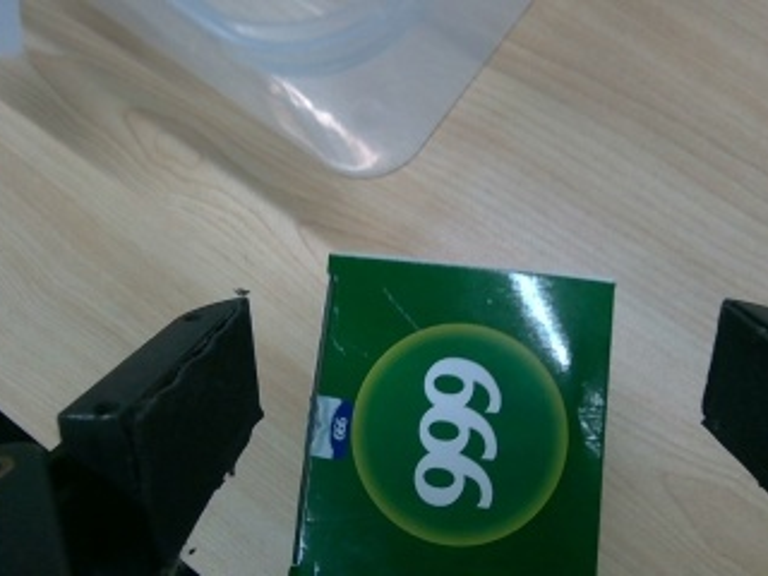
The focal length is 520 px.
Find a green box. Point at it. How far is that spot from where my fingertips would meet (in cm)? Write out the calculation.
Where the fingertips would meet: pixel (474, 318), depth ≈ 11.2 cm
Green box: pixel (454, 462), depth ≈ 12.8 cm
Ahead = object depth - fingertip depth = 12.8 - 11.2 = 1.6 cm
Right of the fingertips ≈ -0.4 cm
Down from the fingertips ≈ 3.6 cm
Distance = sqrt(ahead^2 + right^2 + down^2) = sqrt(1.6^2 + (-0.4)^2 + 3.6^2) = 4.0 cm
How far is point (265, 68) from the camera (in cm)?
23.2
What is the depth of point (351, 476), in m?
0.129
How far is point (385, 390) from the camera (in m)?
0.132
